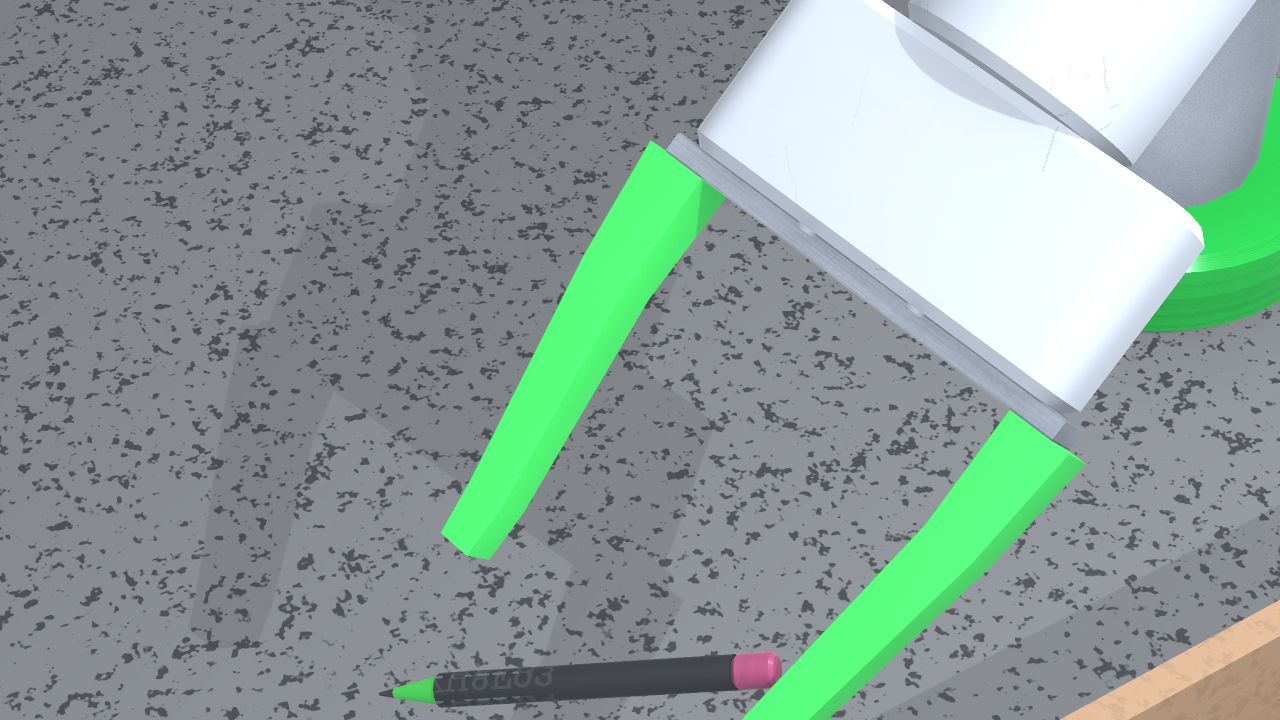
> Find the depth of the pen at <595, 680>. (in meters)
~0.606 m
> At what distance from the camera does point <90, 185> appear in meters?
~0.938 m
> Is the camera closer to point <951, 311> than to point <879, 412>? True or false?
True
> is point <1146, 252> nearer to camera compared to point <1250, 274>
True or false?
True
> Looking at this photo, what's the depth of point <1237, 167> in meters?
~0.872 m
> How much distance separates the camera from point <24, 213> in meters?
~0.926 m
